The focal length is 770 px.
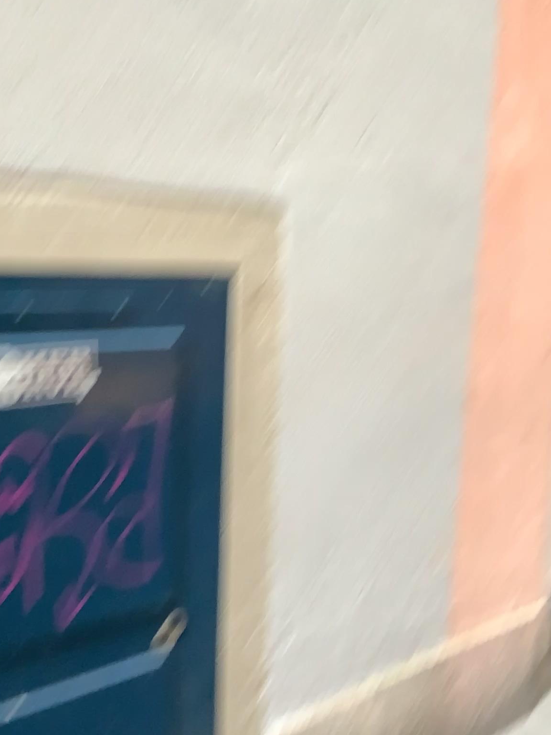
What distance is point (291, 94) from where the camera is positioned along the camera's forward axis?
139 centimetres

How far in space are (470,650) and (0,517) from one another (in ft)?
4.51

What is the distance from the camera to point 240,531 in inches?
57.6

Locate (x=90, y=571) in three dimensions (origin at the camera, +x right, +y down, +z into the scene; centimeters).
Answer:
(-30, 33, 126)

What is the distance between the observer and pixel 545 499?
2.18m

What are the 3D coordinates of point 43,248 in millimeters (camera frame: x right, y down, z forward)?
(-341, -175, 1143)

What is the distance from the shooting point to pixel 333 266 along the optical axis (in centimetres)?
151

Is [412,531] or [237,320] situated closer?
[237,320]

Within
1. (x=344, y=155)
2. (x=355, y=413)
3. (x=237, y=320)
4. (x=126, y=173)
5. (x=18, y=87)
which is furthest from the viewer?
(x=355, y=413)

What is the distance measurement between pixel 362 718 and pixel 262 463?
0.72 m

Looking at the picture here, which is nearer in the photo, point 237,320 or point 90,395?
point 90,395

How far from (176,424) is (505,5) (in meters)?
1.22

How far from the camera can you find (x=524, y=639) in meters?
2.20

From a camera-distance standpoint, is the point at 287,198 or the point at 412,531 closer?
the point at 287,198

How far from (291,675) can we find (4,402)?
87 cm

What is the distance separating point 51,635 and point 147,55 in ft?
3.04

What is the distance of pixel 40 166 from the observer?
112 centimetres

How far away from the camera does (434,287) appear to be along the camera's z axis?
1.72m

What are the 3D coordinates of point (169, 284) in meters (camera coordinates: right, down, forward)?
(-0.18, -0.14, 1.29)

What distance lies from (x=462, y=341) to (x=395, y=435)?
11.7 inches

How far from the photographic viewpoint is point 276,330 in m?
1.44

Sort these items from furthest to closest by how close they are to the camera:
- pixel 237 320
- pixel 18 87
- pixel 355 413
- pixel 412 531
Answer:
1. pixel 412 531
2. pixel 355 413
3. pixel 237 320
4. pixel 18 87

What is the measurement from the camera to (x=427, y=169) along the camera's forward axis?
1.65 m
